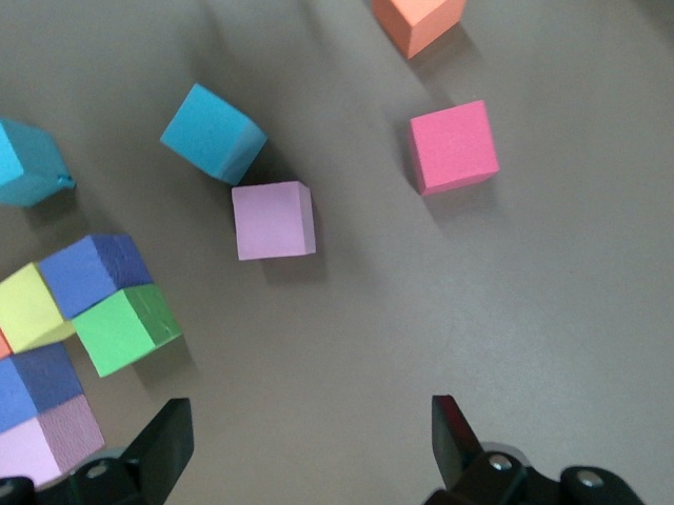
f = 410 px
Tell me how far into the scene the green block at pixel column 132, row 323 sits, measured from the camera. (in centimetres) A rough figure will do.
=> 37
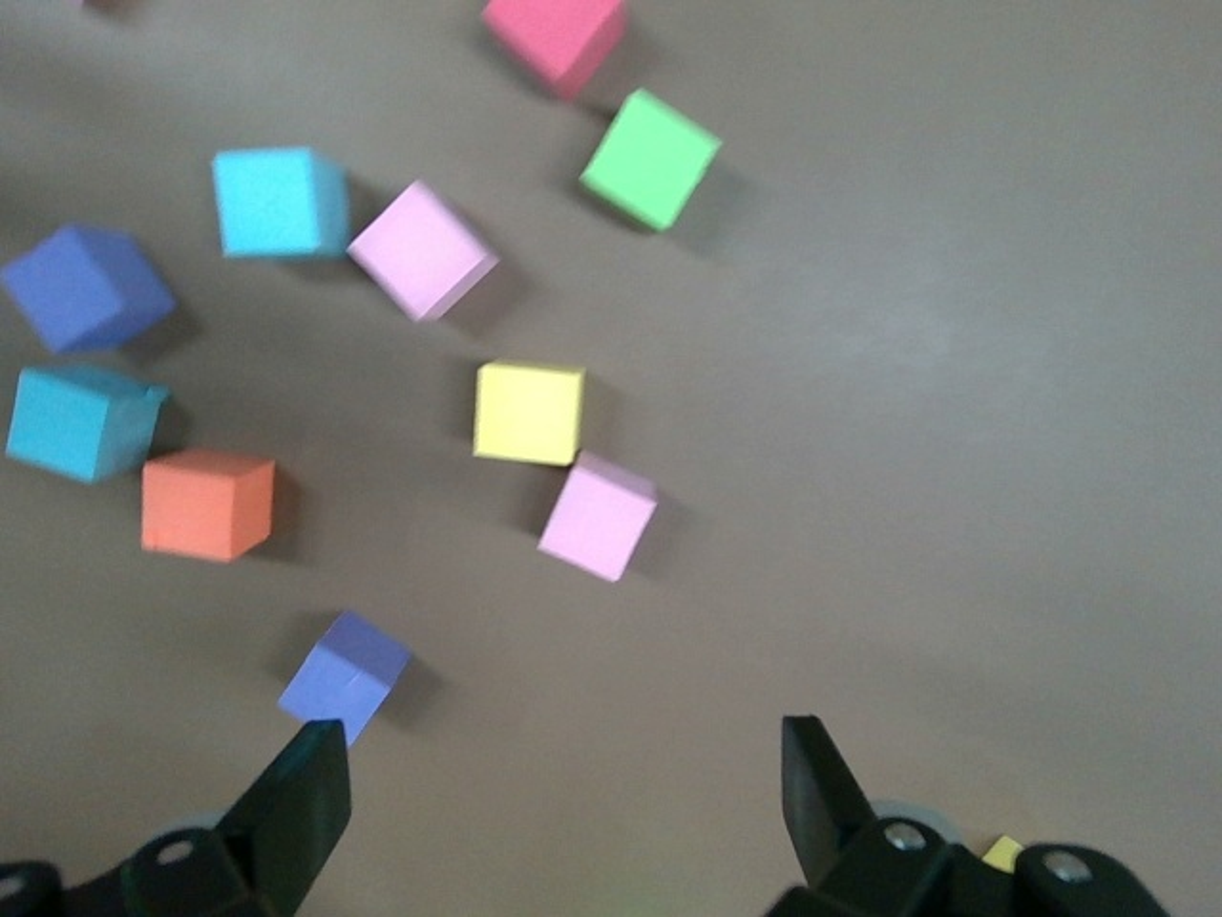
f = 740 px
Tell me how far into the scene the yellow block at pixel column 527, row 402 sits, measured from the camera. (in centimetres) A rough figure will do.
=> 48
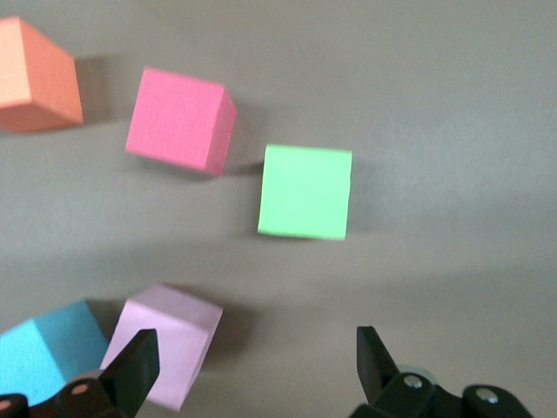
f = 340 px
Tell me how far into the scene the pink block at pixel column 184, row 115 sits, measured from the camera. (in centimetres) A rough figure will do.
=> 24
